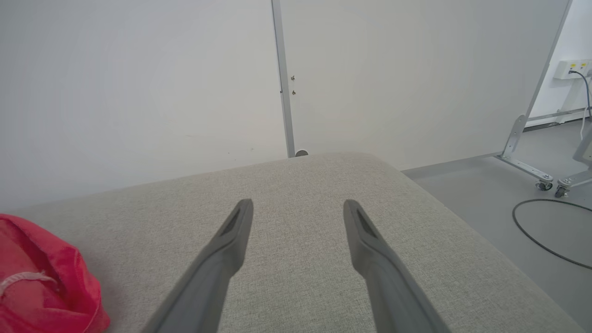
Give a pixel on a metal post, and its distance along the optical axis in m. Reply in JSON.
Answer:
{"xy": [282, 78], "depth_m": 0.587}

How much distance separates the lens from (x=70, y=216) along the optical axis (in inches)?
13.34

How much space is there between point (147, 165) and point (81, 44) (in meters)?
0.290

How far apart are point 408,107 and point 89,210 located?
816mm

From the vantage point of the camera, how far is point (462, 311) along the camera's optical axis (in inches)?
7.54

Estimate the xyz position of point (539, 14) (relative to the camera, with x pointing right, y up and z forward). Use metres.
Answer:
(0.763, 0.475, 0.664)

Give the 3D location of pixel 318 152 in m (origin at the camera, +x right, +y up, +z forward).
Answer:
(0.075, 0.044, 0.739)

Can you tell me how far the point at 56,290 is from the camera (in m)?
0.177

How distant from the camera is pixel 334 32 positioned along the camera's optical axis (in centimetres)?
57.2

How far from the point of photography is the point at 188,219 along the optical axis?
307 millimetres

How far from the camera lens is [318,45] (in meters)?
0.580

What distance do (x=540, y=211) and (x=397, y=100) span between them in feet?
1.916

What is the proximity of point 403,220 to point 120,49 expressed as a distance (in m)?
0.614

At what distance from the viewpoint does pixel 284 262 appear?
0.243 m

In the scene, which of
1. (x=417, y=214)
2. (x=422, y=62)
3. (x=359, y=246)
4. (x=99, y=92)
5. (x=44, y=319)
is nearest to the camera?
(x=359, y=246)

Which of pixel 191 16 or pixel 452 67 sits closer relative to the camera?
pixel 191 16

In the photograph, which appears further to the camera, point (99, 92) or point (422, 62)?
point (422, 62)

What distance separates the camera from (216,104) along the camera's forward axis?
1.843 ft
